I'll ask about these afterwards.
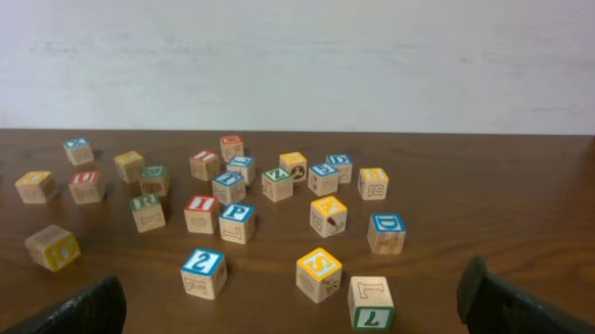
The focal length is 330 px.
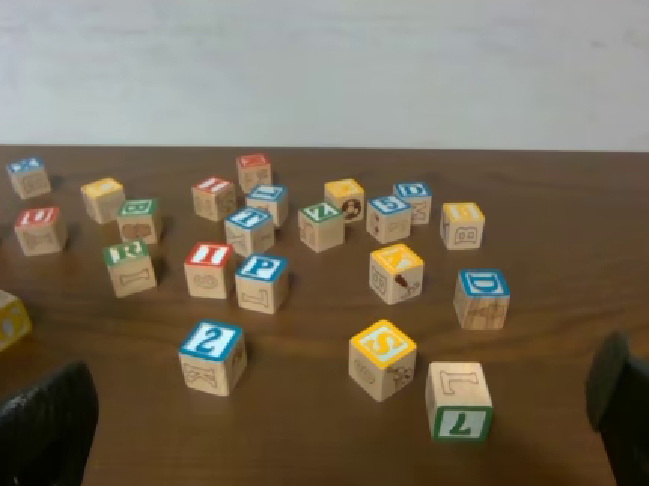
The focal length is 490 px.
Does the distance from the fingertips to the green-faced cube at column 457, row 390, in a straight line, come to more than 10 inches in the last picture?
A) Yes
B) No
B
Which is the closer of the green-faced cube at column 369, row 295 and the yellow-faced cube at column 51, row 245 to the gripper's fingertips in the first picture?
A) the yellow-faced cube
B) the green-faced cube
B
